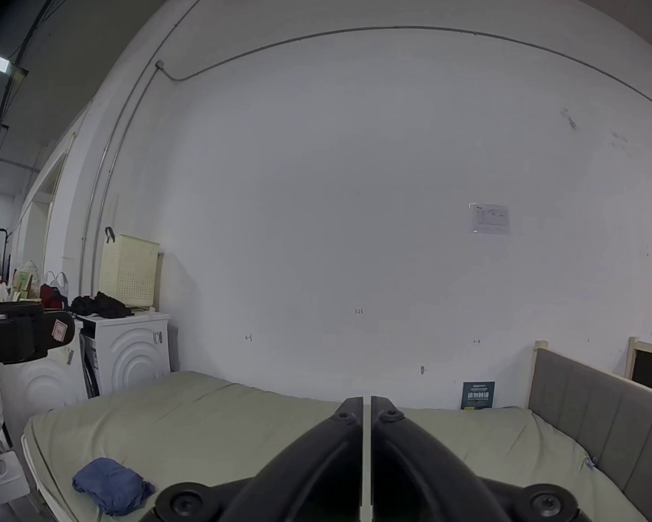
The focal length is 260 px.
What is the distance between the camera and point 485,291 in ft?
3.58

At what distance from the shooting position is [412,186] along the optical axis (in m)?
1.27

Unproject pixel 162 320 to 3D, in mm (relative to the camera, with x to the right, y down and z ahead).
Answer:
(-1073, 344, 1438)

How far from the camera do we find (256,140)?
161.7 cm

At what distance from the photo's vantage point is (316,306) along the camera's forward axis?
4.359 ft

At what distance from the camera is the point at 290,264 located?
1.41m

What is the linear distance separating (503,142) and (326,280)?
130.3 cm

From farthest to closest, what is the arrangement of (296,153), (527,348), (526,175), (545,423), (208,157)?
(208,157) > (296,153) > (526,175) > (527,348) > (545,423)

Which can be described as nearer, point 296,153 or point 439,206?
point 439,206

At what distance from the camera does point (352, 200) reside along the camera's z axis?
1.36m

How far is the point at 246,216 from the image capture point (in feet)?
5.05

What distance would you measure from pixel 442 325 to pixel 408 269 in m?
0.33

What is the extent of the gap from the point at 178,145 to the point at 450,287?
232.5cm

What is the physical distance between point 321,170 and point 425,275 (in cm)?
82.2

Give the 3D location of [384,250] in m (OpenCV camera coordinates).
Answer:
(0.293, -0.054, 1.268)

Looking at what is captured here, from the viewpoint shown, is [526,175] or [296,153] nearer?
[526,175]

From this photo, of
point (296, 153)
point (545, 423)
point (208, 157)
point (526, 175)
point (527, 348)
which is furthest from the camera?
point (208, 157)

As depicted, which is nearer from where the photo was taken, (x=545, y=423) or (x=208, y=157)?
(x=545, y=423)

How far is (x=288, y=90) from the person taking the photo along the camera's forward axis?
1625 millimetres

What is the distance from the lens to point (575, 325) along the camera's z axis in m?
0.89

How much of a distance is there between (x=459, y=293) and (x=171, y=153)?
7.927ft

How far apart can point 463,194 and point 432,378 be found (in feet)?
3.18

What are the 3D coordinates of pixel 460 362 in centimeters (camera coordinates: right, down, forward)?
(65.9, 49.6, 107.6)
